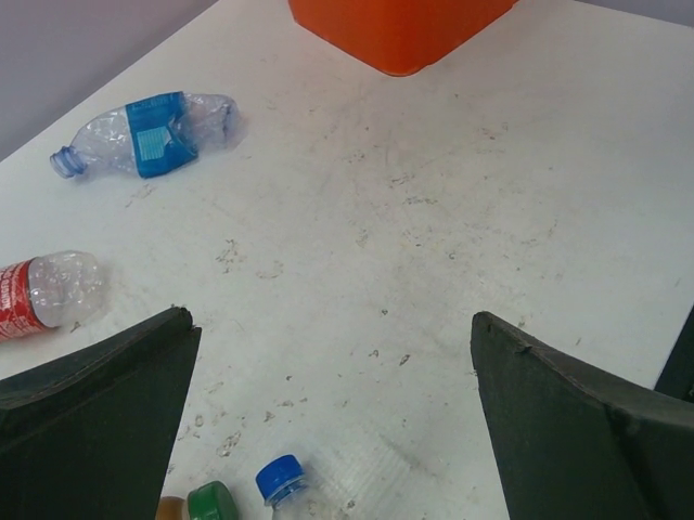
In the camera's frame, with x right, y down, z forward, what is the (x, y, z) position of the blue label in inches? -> (-7.7, -4.8, 19.8)
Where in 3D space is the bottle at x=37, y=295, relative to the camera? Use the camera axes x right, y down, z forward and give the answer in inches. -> (-10.3, 1.0, 15.5)
